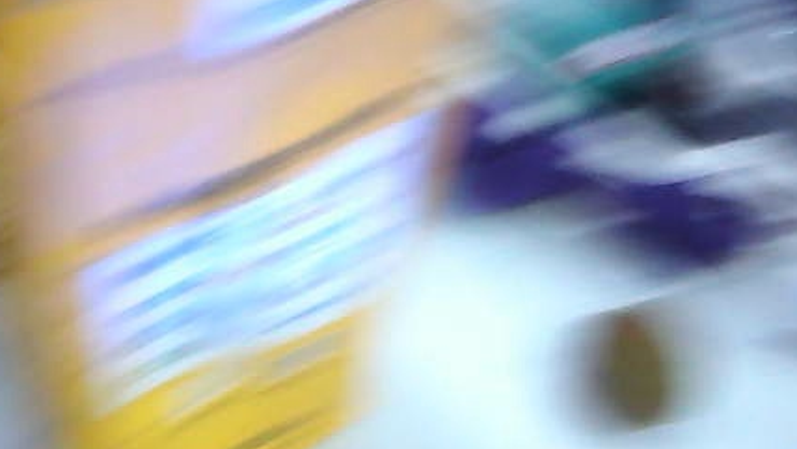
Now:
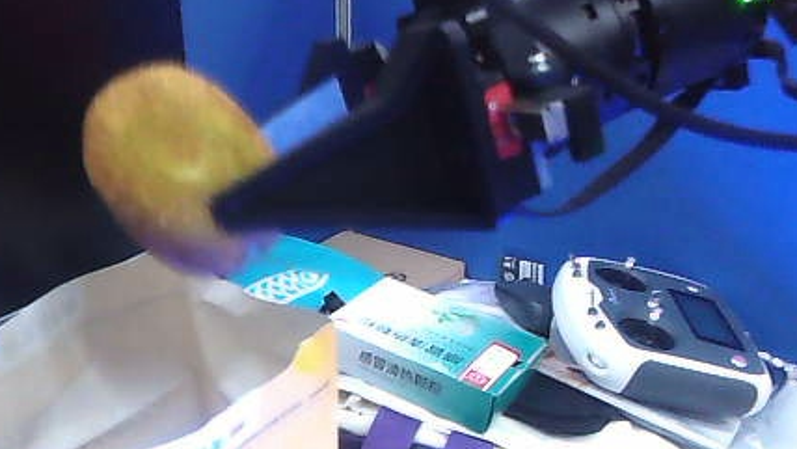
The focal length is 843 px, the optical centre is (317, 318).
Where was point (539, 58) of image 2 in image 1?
out of view
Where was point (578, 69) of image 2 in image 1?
out of view
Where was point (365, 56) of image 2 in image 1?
out of view
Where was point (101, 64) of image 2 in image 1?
out of view
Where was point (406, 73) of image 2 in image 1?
out of view
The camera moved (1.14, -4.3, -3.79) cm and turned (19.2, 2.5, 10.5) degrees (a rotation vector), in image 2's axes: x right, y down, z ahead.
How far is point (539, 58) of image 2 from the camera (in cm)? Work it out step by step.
Match in image 1: out of view, so can't triangulate
Estimated depth ≈ 22.8 cm
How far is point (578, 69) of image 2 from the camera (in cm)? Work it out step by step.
Match in image 1: out of view, so can't triangulate
Estimated depth ≈ 22.7 cm
